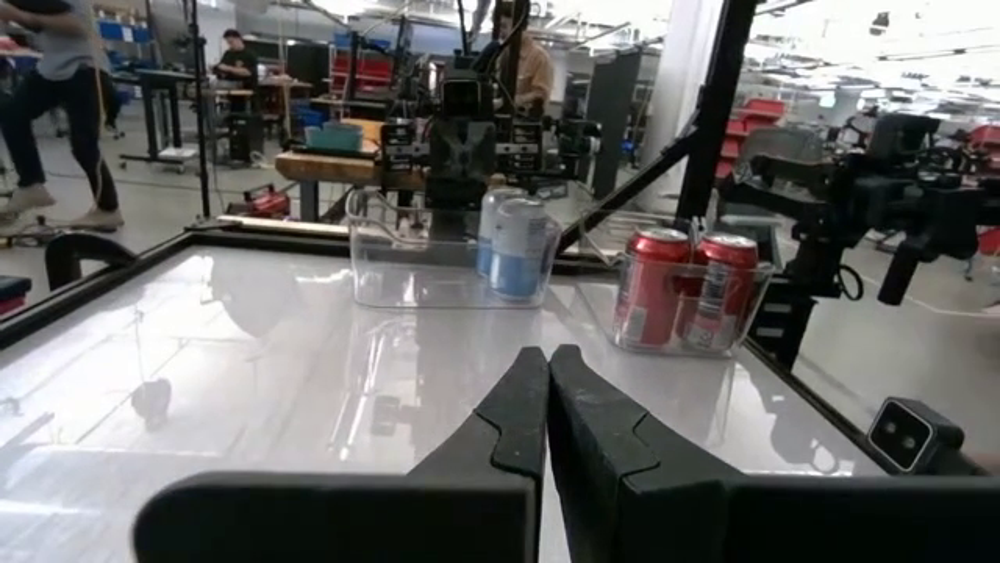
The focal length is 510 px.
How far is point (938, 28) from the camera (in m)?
3.668
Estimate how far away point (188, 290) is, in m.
0.583
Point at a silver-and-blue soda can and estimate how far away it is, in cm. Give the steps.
Location: (519, 235)
Edge pixels: (513, 299), (526, 197)
Apparent span = sqrt((526 - 513)^2 + (299 - 197)^2) = 103 px
True span ≈ 13.0 cm
Depth = focal length * true span / apparent span = 510 * 13.0 / 103 = 64.4 cm
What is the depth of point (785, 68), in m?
4.277
